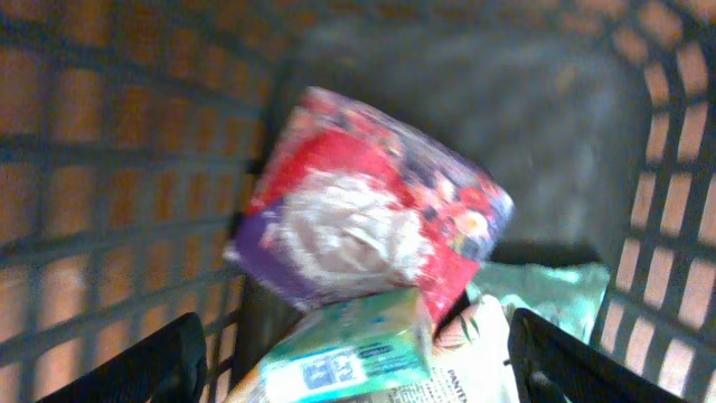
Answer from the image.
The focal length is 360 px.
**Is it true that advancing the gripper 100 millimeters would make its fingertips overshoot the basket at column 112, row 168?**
yes

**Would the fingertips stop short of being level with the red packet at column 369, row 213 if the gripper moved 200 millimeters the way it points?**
no

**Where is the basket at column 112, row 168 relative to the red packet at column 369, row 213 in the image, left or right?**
left

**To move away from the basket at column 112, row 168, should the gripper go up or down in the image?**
down

